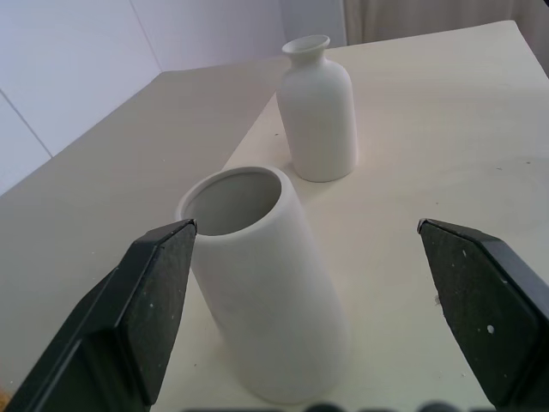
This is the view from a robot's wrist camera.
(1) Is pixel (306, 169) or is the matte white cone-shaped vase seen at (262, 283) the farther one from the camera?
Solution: pixel (306, 169)
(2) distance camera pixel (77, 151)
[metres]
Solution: 0.646 metres
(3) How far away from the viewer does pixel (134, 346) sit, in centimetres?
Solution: 6.2 centimetres
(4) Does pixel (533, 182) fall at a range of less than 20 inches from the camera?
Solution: yes
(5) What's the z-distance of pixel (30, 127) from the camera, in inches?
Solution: 24.1 inches
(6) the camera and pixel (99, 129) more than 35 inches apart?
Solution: no
